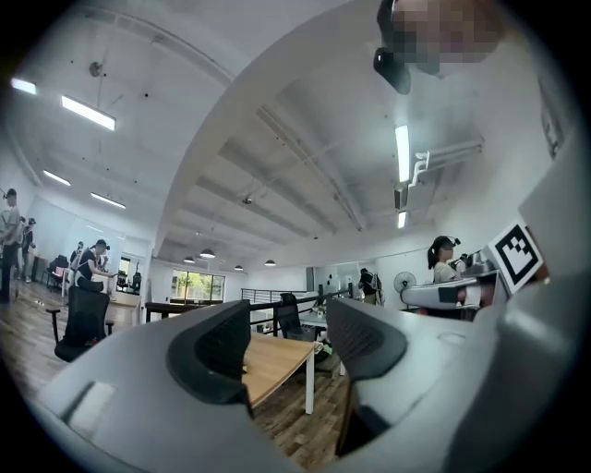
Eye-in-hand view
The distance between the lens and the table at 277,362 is 0.70 meters.
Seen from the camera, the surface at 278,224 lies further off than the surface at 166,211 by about 4.01 meters.
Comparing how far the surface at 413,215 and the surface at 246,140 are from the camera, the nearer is the surface at 246,140.
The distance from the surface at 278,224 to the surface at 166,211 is 4.22 meters.
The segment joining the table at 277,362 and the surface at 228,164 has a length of 3.63 meters.
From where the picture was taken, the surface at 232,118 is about 0.70 meters away.
